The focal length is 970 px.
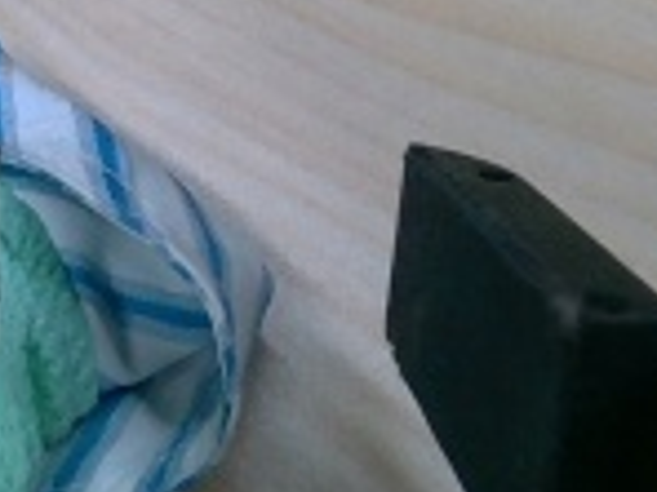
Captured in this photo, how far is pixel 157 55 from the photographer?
0.154m

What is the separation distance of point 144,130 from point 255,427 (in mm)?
49

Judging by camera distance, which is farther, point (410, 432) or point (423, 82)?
point (423, 82)

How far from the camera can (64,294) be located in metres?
0.098

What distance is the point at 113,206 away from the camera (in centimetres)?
9.3

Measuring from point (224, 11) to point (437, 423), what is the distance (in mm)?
87

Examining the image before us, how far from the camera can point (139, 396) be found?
0.353ft

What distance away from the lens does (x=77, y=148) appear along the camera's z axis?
97 mm

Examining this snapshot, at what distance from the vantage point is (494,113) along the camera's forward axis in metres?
0.153

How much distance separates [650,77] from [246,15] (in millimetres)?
62

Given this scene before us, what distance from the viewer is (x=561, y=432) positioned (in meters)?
0.076

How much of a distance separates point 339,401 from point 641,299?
64 mm

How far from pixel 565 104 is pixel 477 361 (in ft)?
0.254

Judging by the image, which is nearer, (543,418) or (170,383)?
(543,418)

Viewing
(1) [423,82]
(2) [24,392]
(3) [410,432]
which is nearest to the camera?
(2) [24,392]

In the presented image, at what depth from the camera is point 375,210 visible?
145mm

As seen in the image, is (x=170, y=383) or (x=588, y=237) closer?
(x=588, y=237)

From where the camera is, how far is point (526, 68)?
6.17 inches

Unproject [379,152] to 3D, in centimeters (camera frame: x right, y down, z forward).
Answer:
(0.7, -1.4, 14.9)

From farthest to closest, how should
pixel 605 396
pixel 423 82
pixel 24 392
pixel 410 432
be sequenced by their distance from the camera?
1. pixel 423 82
2. pixel 410 432
3. pixel 24 392
4. pixel 605 396

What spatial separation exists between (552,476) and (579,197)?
0.253 ft

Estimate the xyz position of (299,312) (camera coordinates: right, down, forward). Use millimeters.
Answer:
(-4, 9, 138)

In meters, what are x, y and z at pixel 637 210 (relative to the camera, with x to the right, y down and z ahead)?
(0.042, -0.006, 0.148)
